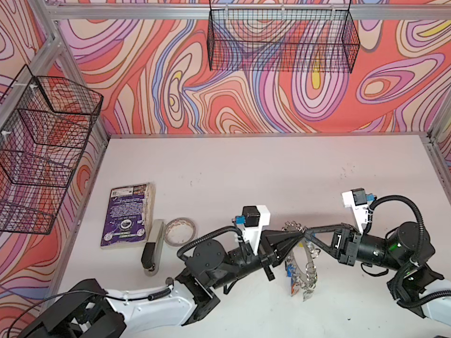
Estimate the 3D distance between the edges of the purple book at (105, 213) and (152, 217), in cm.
14.0
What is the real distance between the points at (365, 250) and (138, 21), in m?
0.84
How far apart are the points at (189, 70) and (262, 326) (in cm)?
76.8
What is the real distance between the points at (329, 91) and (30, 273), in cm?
100.9
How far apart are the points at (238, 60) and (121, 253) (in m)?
0.65
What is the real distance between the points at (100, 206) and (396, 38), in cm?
102.6
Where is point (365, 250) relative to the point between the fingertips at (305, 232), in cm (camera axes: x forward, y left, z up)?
-4.0, -11.3, -2.8
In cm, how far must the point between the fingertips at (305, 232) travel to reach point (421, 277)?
23.0
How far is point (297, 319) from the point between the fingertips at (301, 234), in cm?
27.1
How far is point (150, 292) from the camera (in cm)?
54.7
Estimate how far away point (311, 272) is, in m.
0.70
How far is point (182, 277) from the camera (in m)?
0.65
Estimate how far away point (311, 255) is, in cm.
69.1
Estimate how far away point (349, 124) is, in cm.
126.4
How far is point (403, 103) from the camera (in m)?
1.20
